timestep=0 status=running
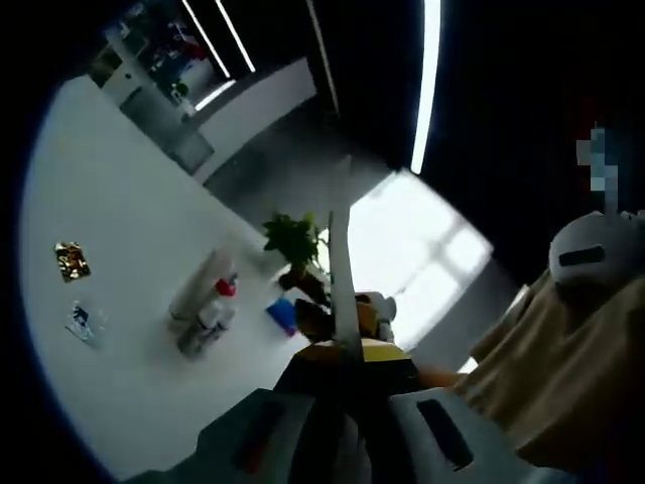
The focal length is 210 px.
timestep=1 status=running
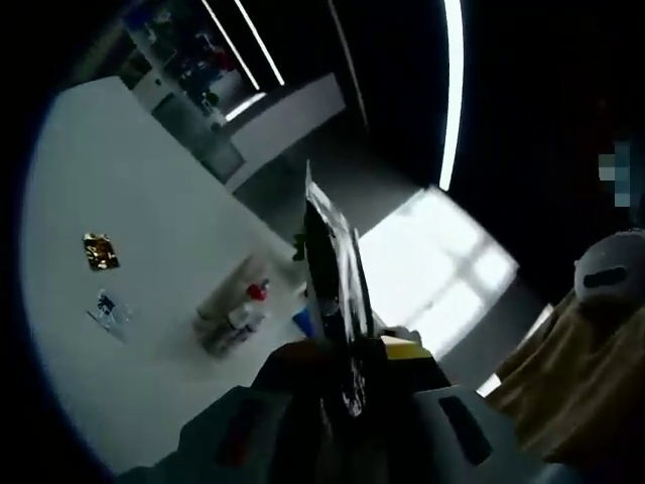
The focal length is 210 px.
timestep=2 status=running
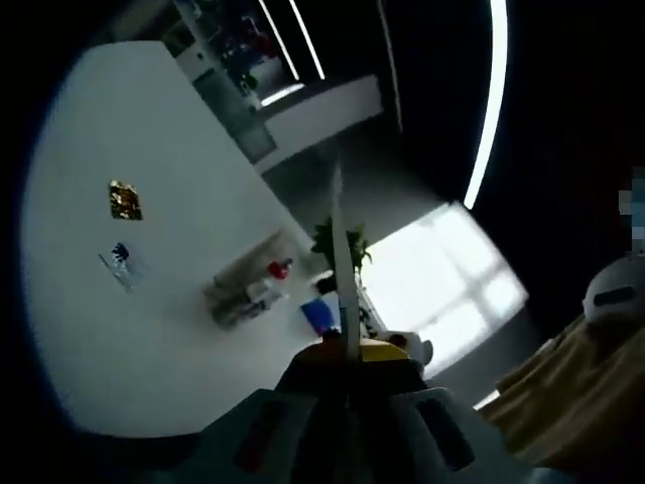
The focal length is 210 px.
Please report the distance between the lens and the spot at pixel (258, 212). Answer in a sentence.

The range from the camera to the spot at pixel (258, 212) is 2.7 ft.

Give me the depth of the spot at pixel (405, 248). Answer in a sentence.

From the lens, the spot at pixel (405, 248) is about 8.3 ft away.

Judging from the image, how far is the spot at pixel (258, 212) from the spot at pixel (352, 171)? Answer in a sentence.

Measured in 3D, the distance from the spot at pixel (258, 212) to the spot at pixel (352, 171) is 8.2 ft.

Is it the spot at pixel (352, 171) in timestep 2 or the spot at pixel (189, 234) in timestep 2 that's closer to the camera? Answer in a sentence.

Comparing the spot at pixel (352, 171) in timestep 2 with the spot at pixel (189, 234) in timestep 2, the nearer to the camera is the spot at pixel (189, 234) in timestep 2.

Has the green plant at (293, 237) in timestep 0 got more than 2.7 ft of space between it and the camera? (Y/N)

Y.

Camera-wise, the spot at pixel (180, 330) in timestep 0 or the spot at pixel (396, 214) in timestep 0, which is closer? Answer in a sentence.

Of the spot at pixel (396, 214) in timestep 0 and the spot at pixel (180, 330) in timestep 0, the one nearer the lens is the spot at pixel (180, 330) in timestep 0.

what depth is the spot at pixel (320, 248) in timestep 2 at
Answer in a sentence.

The spot at pixel (320, 248) in timestep 2 appears at a camera distance of 3.4 ft.

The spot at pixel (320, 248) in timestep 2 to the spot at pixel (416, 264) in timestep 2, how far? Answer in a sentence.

From the spot at pixel (320, 248) in timestep 2 to the spot at pixel (416, 264) in timestep 2 it is 5.6 ft.

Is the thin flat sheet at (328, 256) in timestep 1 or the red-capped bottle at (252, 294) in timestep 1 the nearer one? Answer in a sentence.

Between the thin flat sheet at (328, 256) in timestep 1 and the red-capped bottle at (252, 294) in timestep 1, the one more in the foreground is the thin flat sheet.

